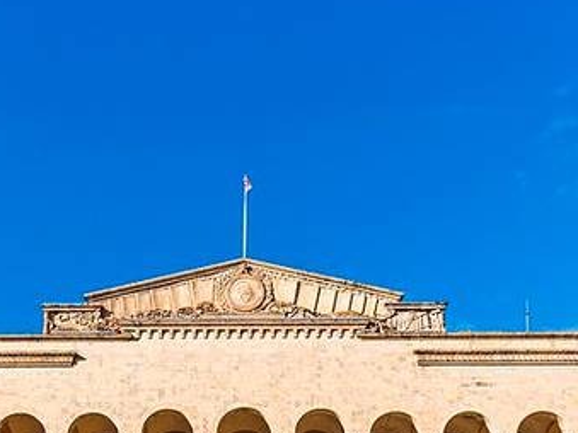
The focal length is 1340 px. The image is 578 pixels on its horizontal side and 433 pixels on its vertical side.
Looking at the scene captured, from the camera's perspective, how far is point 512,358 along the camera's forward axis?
50118mm

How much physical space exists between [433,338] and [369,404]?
11.4 ft

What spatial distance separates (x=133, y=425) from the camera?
49.7 metres

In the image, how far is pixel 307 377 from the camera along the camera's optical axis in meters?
50.2

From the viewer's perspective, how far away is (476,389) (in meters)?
50.1

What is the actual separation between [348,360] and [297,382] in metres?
2.10

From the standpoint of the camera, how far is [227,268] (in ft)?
169

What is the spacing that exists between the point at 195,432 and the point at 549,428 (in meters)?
14.0

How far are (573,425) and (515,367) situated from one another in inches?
117

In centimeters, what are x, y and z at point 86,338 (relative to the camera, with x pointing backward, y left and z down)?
(-5024, 767, 461)

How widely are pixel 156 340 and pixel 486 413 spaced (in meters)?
12.7

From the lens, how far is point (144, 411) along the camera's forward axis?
1962 inches

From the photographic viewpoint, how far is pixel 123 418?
49.8 metres

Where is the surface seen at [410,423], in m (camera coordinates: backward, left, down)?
(-52.04, -4.71, 8.07)

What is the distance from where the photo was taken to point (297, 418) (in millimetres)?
49927

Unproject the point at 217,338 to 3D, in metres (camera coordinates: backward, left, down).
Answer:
(-50.46, 2.71, 4.61)

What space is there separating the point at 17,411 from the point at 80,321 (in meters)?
4.19

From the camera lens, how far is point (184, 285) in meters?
51.9
